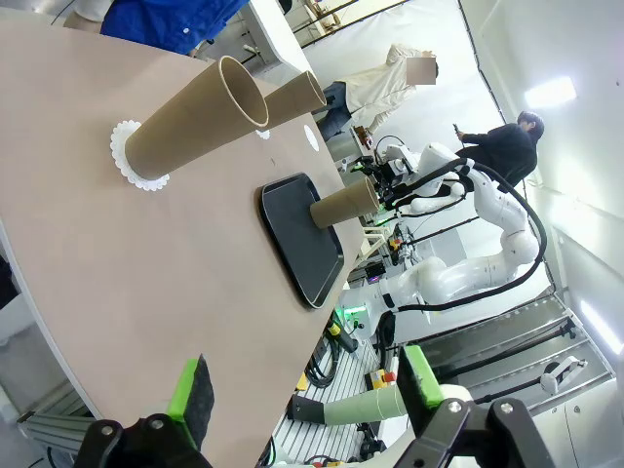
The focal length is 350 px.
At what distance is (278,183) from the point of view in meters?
0.714

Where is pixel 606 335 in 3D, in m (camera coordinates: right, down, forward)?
(3.022, 0.997, 2.575)

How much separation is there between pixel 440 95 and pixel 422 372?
11.529ft

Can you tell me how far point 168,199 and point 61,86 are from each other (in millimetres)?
196

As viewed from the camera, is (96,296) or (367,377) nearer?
(96,296)

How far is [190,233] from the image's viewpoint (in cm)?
43.8

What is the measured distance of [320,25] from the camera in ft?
11.538

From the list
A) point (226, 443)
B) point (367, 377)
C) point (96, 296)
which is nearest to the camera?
point (96, 296)

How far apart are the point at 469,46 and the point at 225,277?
3.408 m

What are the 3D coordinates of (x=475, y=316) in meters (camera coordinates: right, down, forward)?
(1.812, 0.861, 3.529)

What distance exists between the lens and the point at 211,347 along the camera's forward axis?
1.300 ft

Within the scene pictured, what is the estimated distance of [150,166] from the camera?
1.213ft

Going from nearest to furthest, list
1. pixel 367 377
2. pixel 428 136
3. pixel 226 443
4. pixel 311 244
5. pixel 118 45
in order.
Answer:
pixel 226 443 → pixel 118 45 → pixel 311 244 → pixel 367 377 → pixel 428 136

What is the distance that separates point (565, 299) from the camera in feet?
12.135

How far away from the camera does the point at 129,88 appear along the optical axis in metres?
0.406

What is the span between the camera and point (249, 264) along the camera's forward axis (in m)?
0.540

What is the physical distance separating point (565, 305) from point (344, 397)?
416.1 centimetres

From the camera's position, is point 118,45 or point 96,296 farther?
point 118,45

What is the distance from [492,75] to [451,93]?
1035mm

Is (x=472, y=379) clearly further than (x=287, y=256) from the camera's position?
Yes

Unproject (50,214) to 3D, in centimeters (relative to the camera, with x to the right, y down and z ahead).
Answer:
(-23.3, -2.1, 25.7)

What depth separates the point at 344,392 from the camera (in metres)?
1.015

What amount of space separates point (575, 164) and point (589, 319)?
1727mm
